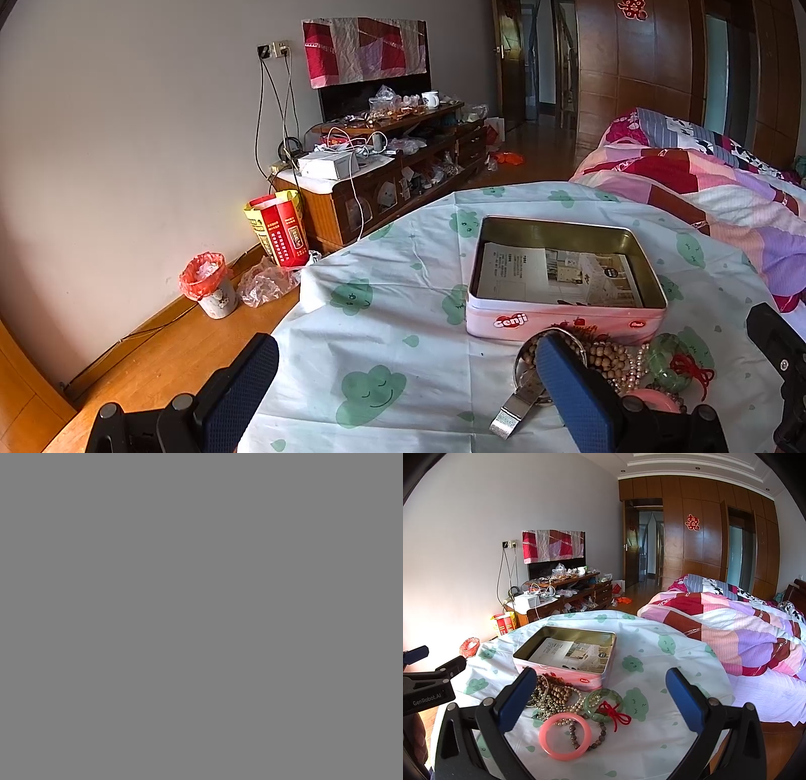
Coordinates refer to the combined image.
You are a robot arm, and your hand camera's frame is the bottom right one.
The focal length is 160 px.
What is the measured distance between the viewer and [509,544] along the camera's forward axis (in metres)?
1.24

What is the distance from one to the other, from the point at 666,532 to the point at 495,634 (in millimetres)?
3303

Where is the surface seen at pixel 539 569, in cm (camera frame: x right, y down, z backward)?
(-66.7, -60.1, -152.6)

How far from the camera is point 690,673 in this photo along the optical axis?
271mm

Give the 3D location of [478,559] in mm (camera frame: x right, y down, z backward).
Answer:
(-1152, -614, -1030)

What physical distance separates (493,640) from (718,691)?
1.955ft

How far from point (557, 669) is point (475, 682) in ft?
0.67

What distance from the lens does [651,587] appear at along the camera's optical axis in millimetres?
3762

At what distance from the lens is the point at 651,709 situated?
0.710 feet

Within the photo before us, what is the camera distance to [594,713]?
0.20 metres

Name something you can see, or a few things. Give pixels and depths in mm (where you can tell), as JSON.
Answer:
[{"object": "pink plastic bangle", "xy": [565, 736]}, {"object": "green-cloud-print cloth", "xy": [654, 634], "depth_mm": 406}, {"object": "open pink rectangular tin", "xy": [566, 652], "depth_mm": 371}]

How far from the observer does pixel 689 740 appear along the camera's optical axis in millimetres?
148

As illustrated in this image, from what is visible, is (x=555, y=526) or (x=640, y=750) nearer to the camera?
(x=640, y=750)

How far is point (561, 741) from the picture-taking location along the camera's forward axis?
170 mm

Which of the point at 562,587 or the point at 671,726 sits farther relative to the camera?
the point at 562,587

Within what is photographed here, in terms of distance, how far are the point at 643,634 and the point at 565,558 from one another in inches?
64.99

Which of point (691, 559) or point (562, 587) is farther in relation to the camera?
point (691, 559)

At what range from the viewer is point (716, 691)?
0.685ft
